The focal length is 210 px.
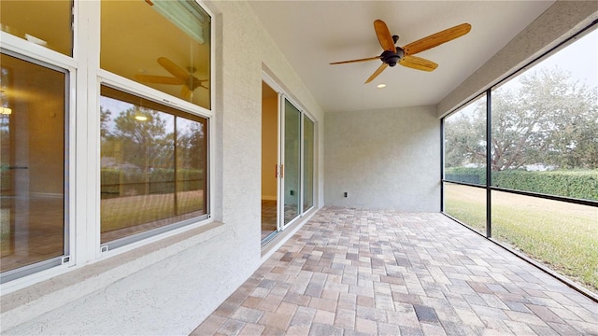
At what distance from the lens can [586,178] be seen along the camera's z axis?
2.09 m

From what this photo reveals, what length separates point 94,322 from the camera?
0.94 m

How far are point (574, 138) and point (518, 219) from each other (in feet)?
4.96

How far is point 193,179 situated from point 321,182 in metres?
4.71

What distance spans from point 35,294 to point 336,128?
612 centimetres

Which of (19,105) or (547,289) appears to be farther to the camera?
(547,289)

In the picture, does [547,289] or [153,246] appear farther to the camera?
[547,289]

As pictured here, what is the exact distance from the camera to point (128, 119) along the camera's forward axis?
49.0 inches

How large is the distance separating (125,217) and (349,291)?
1875mm

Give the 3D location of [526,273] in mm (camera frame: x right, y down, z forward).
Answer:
(2510, 1170, 2369)

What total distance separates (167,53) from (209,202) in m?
1.15

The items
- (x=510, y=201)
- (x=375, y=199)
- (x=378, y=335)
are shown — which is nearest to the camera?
(x=378, y=335)

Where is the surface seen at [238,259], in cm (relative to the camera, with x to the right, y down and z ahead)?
(-57, 85, 202)

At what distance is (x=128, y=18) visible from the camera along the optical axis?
131 centimetres

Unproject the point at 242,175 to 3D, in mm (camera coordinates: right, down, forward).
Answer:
(-553, 78, 2100)

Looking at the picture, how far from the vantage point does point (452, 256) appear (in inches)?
111

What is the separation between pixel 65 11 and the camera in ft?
3.16

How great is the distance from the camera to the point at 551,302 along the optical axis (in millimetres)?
1862

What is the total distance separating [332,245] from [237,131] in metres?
2.17

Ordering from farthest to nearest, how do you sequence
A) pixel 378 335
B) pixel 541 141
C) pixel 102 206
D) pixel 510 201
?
pixel 510 201 > pixel 541 141 > pixel 378 335 > pixel 102 206

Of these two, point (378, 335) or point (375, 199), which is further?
point (375, 199)

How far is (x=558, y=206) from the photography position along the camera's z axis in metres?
2.40

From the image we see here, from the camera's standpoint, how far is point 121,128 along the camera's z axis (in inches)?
47.0
